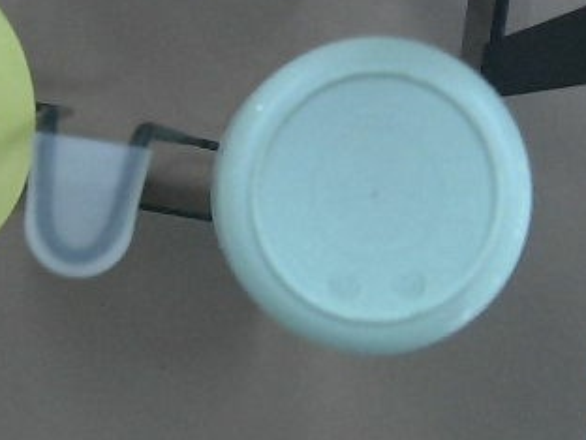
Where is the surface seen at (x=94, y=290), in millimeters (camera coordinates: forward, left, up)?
(316, 72, -26)

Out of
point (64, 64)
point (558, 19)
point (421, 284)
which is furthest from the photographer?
point (64, 64)

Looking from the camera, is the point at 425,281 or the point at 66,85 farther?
the point at 66,85

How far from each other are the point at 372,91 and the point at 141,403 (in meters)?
0.199

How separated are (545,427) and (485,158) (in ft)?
0.668

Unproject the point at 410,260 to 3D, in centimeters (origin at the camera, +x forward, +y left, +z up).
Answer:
(15.9, -2.1, -0.7)

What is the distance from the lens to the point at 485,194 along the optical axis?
160mm

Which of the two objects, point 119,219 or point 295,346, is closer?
point 119,219

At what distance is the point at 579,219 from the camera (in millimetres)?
326

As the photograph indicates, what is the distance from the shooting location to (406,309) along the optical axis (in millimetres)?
159

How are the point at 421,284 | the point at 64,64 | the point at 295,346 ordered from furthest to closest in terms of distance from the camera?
the point at 295,346 > the point at 64,64 > the point at 421,284

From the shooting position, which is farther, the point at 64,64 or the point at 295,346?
the point at 295,346

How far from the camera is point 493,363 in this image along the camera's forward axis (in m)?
0.329

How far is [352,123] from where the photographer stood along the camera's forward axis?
159 mm

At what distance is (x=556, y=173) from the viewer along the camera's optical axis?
1.062 ft

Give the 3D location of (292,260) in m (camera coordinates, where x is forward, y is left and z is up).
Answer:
(0.158, 0.000, -0.007)

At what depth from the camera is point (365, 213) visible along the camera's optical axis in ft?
0.523

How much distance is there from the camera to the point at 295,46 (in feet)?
1.011

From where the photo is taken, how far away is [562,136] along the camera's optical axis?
0.322m

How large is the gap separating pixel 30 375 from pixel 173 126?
0.346 ft

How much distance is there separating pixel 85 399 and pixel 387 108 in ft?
0.672

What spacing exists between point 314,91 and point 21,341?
0.200m

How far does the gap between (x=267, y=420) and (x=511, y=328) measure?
0.317 feet
